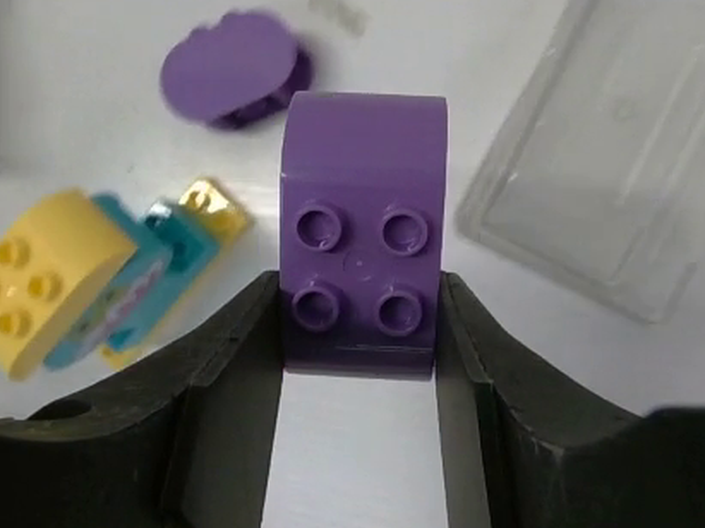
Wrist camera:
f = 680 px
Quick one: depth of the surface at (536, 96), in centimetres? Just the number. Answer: 28.9
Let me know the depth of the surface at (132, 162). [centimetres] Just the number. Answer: 32.9
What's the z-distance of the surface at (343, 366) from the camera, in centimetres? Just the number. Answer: 14.2
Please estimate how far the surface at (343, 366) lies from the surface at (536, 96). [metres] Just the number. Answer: 0.193
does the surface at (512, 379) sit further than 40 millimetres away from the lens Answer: yes
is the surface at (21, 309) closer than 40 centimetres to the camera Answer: yes
